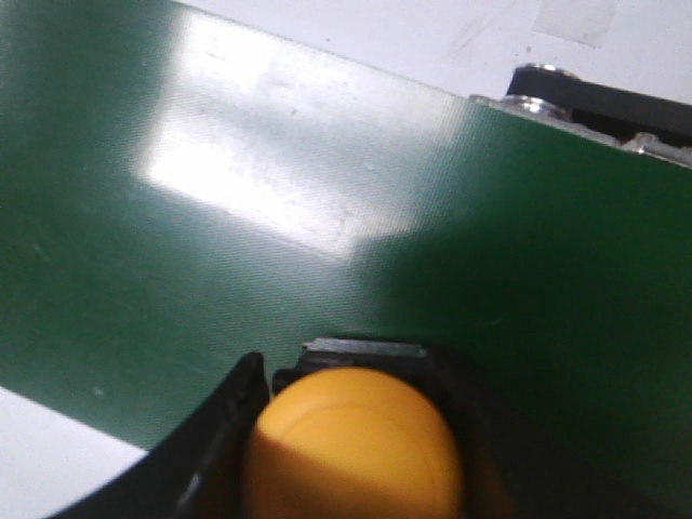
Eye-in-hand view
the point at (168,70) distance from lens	0.181 meters
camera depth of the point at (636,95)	0.177 meters
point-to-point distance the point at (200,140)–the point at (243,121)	0.016 meters
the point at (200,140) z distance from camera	0.180 meters
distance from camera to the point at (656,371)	0.162 meters
